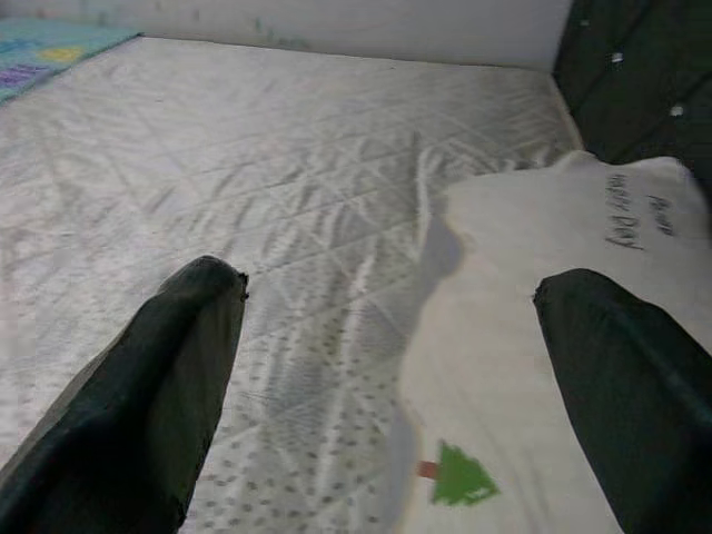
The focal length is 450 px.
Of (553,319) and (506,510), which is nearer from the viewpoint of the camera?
(553,319)

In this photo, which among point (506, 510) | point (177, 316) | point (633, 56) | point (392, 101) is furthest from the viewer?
point (392, 101)

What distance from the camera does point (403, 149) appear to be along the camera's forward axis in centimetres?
88.9

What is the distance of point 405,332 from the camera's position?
54.9 cm

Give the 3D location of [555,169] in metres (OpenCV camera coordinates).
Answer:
(0.243, -0.114, 0.555)

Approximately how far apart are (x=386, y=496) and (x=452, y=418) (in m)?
0.141

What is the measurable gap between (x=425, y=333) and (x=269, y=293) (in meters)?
0.252

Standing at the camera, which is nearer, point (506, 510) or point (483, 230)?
point (506, 510)

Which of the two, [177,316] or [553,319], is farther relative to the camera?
[553,319]

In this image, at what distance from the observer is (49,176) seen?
78.0 centimetres

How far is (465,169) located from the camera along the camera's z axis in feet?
2.759

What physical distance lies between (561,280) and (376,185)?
70.6 cm

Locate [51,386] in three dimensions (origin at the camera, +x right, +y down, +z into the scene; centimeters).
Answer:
(-32.0, 13.0, 47.3)

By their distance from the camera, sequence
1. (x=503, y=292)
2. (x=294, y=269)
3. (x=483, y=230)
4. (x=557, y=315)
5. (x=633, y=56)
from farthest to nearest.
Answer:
(x=633, y=56) > (x=294, y=269) > (x=483, y=230) > (x=503, y=292) > (x=557, y=315)

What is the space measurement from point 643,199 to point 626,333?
490 mm

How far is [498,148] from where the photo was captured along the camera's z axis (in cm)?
90.4

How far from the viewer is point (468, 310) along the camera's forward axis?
0.383 meters

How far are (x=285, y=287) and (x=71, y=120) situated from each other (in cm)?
69.5

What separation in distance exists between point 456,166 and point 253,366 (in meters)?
0.548

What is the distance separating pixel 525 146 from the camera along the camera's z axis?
909 mm

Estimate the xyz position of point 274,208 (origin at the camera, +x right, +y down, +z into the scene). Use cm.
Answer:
(-13.3, -8.6, 72.6)

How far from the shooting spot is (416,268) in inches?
25.05

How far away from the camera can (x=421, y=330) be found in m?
0.416
